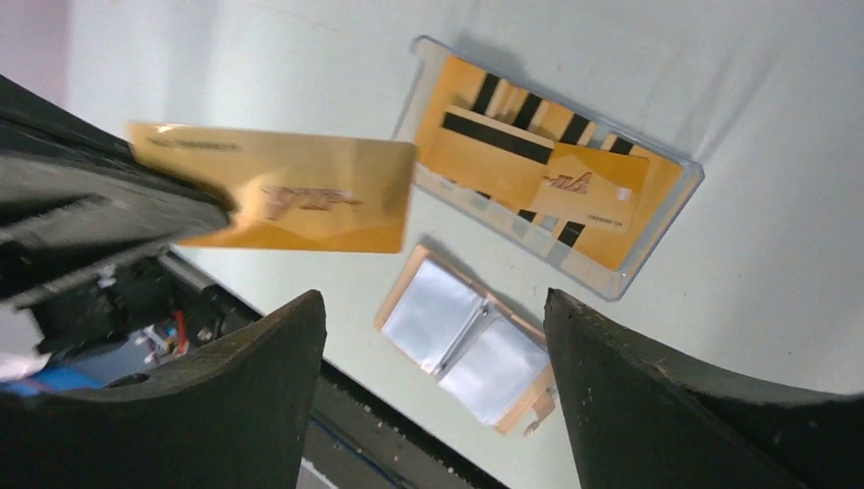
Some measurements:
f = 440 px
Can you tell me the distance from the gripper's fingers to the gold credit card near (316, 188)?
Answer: 0.055m
